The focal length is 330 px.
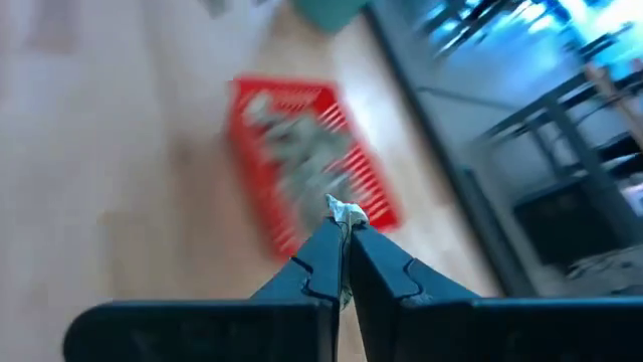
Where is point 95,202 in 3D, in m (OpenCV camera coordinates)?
(-0.144, 0.015, 0.209)

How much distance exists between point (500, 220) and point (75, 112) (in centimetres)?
251.1

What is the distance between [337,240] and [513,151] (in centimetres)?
337.3

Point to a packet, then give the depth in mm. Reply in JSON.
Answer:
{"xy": [347, 211], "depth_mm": 107}

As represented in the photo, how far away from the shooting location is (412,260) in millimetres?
73

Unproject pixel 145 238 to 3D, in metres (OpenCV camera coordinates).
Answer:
(-0.115, 0.040, 0.216)

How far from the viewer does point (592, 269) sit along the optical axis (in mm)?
2604

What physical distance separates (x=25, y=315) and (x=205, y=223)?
0.108 m

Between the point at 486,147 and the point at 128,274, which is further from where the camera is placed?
the point at 486,147

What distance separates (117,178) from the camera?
223 millimetres

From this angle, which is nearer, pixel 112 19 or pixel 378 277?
pixel 378 277

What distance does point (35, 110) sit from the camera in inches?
8.43

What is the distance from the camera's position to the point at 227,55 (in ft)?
1.102

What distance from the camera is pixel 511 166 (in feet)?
9.153

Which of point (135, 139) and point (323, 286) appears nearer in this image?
point (323, 286)

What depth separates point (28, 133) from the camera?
0.676ft

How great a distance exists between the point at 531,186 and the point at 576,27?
1942 millimetres

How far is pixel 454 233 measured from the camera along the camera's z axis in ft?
1.359
